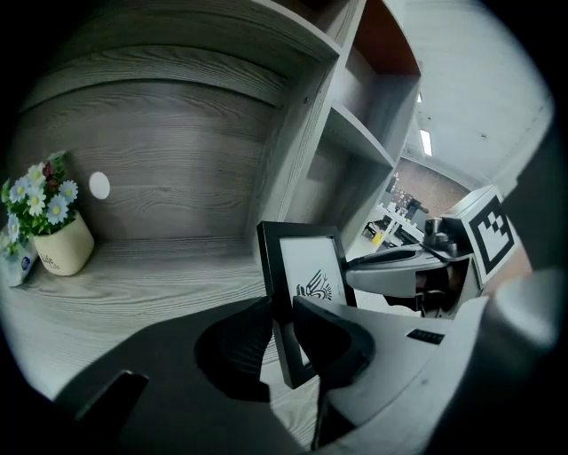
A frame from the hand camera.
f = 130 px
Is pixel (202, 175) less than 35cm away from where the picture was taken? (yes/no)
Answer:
Yes.
